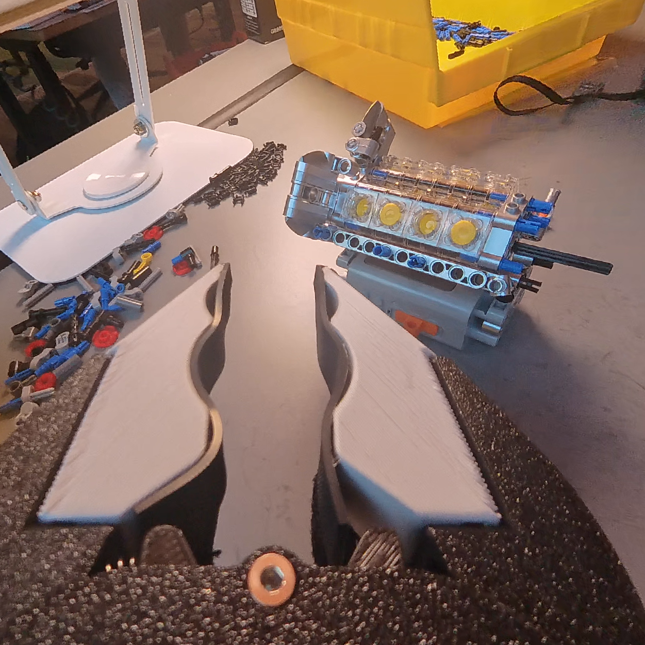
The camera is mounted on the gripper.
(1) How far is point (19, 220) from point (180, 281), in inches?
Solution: I get 7.9 inches.
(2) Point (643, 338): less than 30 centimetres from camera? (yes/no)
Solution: Yes
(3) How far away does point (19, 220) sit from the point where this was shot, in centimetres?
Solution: Looks like 34.4 centimetres.
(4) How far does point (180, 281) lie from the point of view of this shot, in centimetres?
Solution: Approximately 27.4 centimetres.
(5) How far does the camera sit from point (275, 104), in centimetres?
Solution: Point (275, 104) sits about 44.4 centimetres away.
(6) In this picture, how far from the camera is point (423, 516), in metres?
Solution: Its depth is about 0.066 metres.
